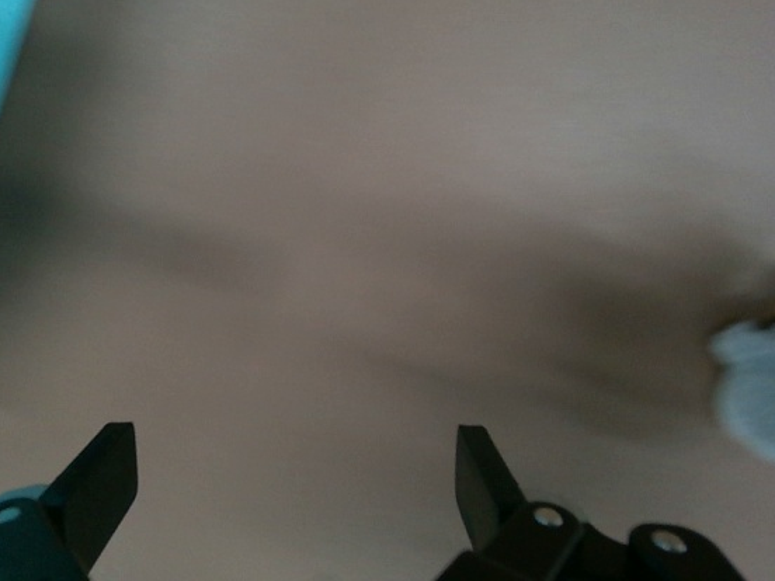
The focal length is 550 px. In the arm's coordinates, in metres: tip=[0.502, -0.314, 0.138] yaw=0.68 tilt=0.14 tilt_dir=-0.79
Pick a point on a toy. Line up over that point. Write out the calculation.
Toy: at (750, 382)
Where the gripper would land: (307, 304)
Error right in the picture ≈ 0.248 m
Error up in the picture ≈ -0.048 m
Picture right, in the arm's axes = (cos(yaw), sin(yaw)) = (cos(0.68), sin(0.68)) = (0.778, 0.629)
Picture up, in the arm's axes = (-sin(yaw), cos(yaw)) = (-0.629, 0.778)
Move = error right · picture right + error up · picture up = 0.248 · (0.778, 0.629) + (-0.048) · (-0.629, 0.778) = (0.223, 0.119) m
New position = tip + move = (0.502, -0.314) + (0.223, 0.119) = (0.725, -0.195) m
Distance to move = √(0.223² + 0.119²) = 0.253 m
Lined up before moving (within 0.02 m)? 0.253 ≥ 0.02, so no
